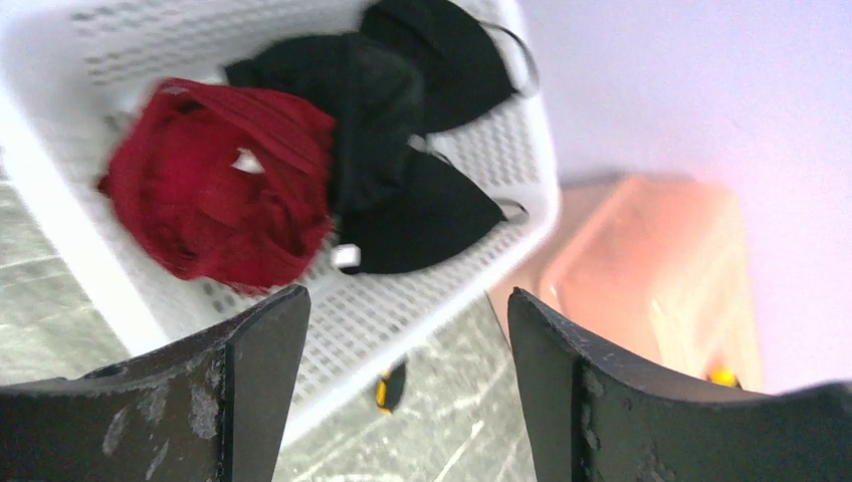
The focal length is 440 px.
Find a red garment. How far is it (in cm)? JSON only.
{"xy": [221, 201], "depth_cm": 27.6}
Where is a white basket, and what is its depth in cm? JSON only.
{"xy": [101, 272], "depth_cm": 20.2}
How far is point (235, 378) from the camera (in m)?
0.092
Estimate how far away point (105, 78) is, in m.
0.240
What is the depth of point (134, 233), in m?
0.240
